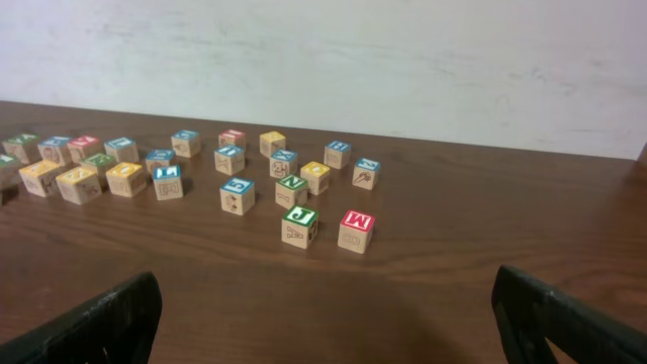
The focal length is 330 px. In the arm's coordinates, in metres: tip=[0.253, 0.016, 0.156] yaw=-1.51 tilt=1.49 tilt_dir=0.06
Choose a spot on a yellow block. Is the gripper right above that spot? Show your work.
Yellow block: at (124, 168)
Spot straight below the gripper: below the image
Error right in the image ≈ -0.237 m
Error up in the image ≈ 0.287 m
Image right, in the arm's axes = (cos(yaw), sin(yaw)) = (cos(-1.51), sin(-1.51)) = (0.061, -0.998)
Image up, in the arm's axes = (-sin(yaw), cos(yaw)) = (0.998, 0.061)
Move = error right * image right + error up * image up = -0.237 * (0.061, -0.998) + 0.287 * (0.998, 0.061) = (0.272, 0.254) m
Target = tip + move = (0.253, 0.016) + (0.272, 0.254) = (0.525, 0.270) m
Distance to move = sqrt(0.272^2 + 0.254^2) = 0.372 m
Lined up (within 0.02 m)? 0.372 >= 0.02, so no
